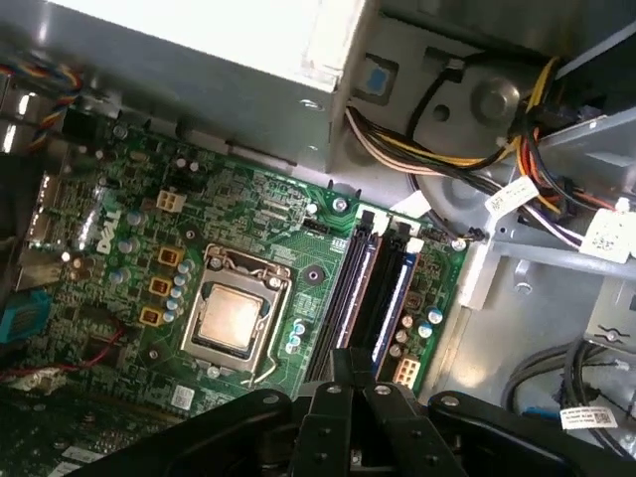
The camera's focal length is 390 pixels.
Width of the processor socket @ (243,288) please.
About 5 cm
